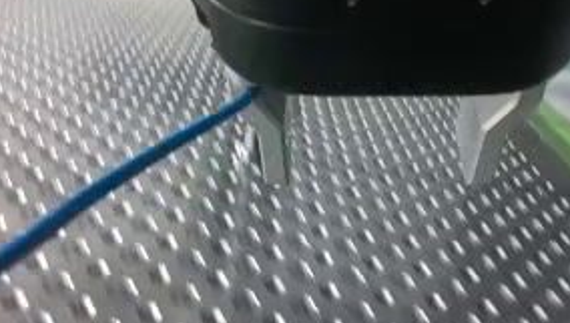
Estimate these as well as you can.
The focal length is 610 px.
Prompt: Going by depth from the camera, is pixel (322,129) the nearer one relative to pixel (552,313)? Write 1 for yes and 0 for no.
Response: 0

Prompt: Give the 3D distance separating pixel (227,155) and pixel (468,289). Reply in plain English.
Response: A straight line from pixel (227,155) to pixel (468,289) would be 13.8 cm long.

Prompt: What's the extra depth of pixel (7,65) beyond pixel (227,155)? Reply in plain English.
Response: The depth gap between pixel (227,155) and the farther pixel (7,65) is 6.7 cm.

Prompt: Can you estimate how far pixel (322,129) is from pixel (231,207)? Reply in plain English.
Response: The actual distance between pixel (231,207) and pixel (322,129) is close to 11.9 cm.

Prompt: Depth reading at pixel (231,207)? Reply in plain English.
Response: The z-distance from the camera to pixel (231,207) is 26.5 cm.

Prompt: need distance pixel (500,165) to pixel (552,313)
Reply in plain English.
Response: From pixel (500,165) to pixel (552,313) it is 14.5 cm.

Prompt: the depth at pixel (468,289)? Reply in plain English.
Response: By my estimate, pixel (468,289) is 23.4 cm from the camera.

